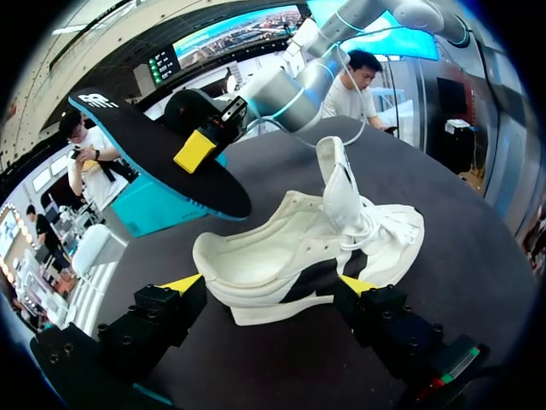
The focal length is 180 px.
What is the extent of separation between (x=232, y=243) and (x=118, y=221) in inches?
54.03

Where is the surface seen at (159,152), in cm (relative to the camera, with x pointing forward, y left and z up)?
(12.7, 9.5, 4.8)

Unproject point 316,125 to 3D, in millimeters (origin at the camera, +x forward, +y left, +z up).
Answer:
(785, -219, 399)

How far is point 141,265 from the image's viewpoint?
34.9 centimetres

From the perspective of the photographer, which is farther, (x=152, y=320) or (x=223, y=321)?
(x=223, y=321)

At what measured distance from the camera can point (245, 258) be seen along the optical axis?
19.7 cm

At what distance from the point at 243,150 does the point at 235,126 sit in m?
0.597

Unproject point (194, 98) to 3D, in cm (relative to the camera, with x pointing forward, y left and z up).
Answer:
(19.2, 10.3, 14.7)

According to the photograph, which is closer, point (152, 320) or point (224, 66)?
point (152, 320)

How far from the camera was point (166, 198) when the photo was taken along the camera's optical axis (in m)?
0.391

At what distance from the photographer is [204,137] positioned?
0.511 feet

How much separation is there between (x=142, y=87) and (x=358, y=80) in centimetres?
766.3

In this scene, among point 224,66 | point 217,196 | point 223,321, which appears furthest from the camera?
point 224,66

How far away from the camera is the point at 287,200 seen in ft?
0.614

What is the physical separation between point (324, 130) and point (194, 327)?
0.795 meters

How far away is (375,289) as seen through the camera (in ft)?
0.243

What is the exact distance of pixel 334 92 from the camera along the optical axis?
0.888 meters

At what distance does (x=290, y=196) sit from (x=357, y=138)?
0.518 meters

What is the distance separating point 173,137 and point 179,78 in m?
7.514

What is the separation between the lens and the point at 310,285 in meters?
0.157

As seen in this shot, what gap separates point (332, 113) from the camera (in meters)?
0.954

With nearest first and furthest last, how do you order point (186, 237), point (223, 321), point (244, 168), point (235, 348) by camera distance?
point (235, 348)
point (223, 321)
point (186, 237)
point (244, 168)

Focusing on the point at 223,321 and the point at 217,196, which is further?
the point at 223,321
